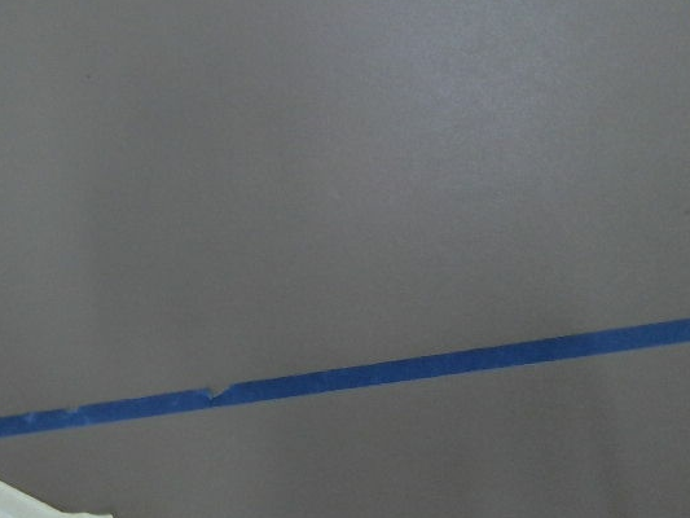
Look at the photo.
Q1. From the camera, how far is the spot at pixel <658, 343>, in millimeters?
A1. 268 millimeters from the camera.

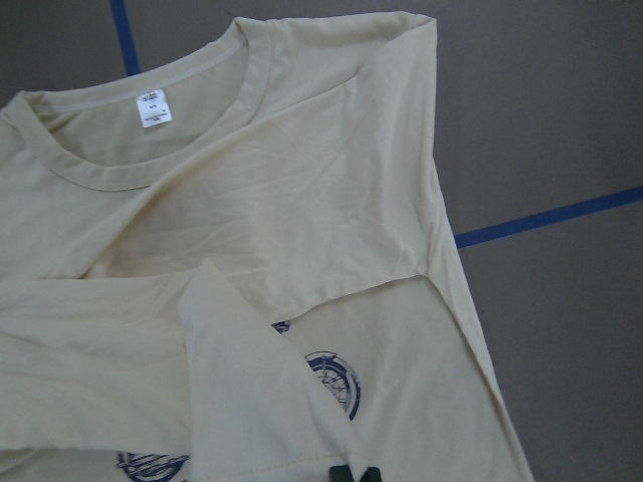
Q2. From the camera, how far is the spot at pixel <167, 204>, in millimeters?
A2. 338 millimeters from the camera.

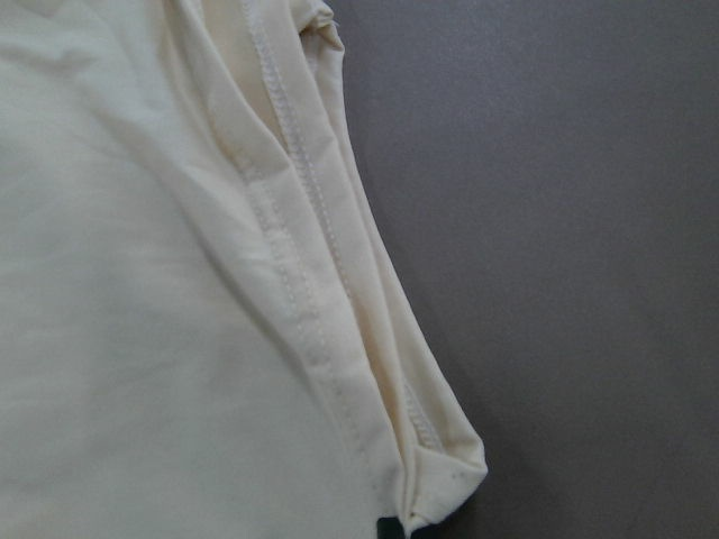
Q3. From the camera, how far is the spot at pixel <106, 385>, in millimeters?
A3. 181 millimeters from the camera.

